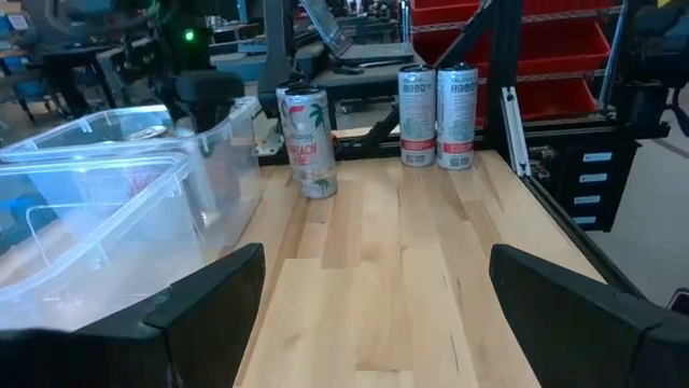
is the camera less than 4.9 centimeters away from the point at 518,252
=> No
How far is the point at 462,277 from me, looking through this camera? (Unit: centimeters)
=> About 34.5 centimeters from the camera.
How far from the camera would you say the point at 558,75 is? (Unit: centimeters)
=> It's about 203.1 centimeters away.
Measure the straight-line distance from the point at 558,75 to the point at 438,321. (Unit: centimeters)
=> About 223.9 centimeters, straight-line.
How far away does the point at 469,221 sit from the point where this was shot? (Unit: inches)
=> About 16.9 inches from the camera.
